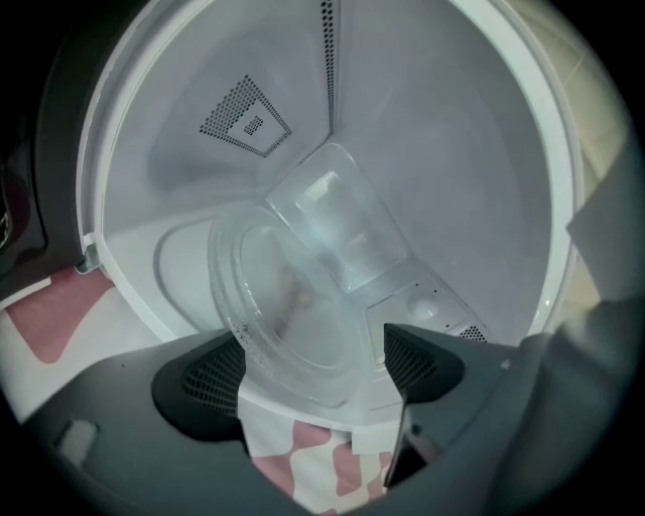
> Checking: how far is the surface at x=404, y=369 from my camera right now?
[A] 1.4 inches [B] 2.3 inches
[B] 2.3 inches
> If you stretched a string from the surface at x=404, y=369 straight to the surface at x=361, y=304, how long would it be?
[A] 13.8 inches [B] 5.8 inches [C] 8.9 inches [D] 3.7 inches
[C] 8.9 inches
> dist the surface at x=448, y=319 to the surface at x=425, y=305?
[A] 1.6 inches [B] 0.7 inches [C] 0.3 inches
[A] 1.6 inches
